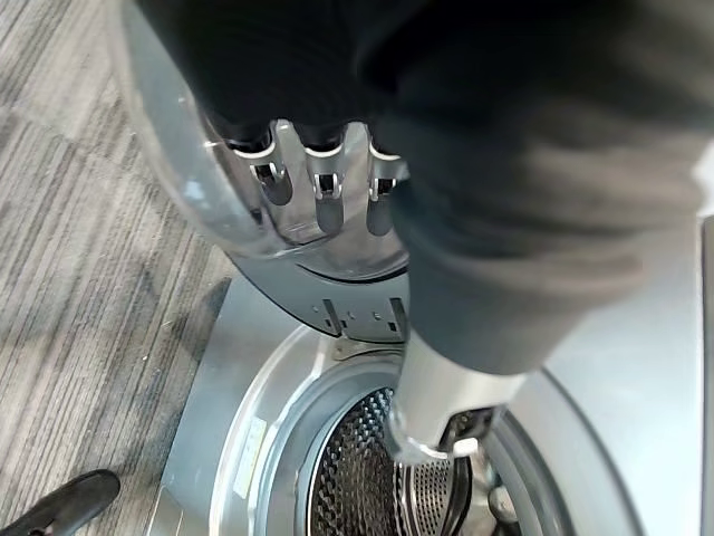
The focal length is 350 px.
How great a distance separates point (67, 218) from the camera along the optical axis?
460 mm

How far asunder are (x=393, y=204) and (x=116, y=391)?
0.588 meters

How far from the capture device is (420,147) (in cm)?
6.2

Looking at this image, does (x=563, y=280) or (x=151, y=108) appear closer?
(x=563, y=280)

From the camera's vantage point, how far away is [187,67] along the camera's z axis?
0.074m

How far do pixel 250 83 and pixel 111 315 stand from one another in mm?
547

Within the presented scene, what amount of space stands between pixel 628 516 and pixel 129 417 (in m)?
0.596

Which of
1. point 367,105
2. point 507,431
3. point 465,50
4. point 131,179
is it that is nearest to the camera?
point 465,50

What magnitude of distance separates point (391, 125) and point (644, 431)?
9.72 inches

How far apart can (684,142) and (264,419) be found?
0.437m

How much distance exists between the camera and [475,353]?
0.074 meters

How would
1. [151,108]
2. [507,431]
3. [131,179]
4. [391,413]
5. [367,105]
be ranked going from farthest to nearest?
[131,179] > [507,431] > [151,108] > [391,413] > [367,105]

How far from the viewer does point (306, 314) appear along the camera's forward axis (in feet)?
1.272

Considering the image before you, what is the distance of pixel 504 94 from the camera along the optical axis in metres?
0.049

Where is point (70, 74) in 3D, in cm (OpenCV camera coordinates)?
(-38.7, -28.3, 45.4)

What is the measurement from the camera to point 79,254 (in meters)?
0.470

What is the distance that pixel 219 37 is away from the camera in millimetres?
67

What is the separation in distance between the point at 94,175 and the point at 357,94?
560 millimetres

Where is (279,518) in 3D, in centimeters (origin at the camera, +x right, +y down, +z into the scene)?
(-9.5, 25.8, 39.0)

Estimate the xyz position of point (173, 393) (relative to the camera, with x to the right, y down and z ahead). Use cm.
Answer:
(-30.2, 16.6, 55.1)

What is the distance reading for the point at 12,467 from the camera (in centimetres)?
43.0

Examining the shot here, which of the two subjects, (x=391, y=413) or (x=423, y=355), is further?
(x=391, y=413)
